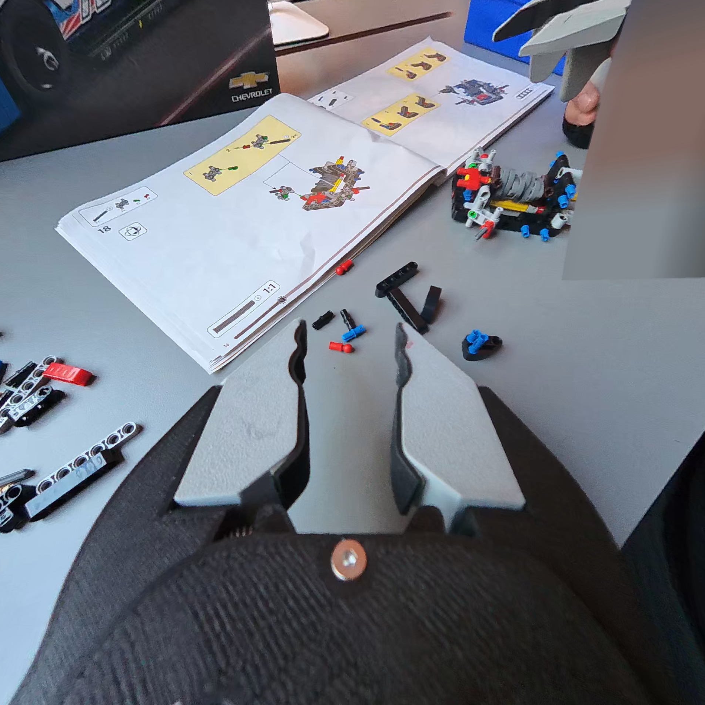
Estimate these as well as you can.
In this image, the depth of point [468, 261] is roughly 23.3 centimetres.
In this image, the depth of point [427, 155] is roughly 29.0 centimetres.
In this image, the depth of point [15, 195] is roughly 24.7 centimetres.
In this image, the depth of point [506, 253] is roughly 23.7 centimetres.
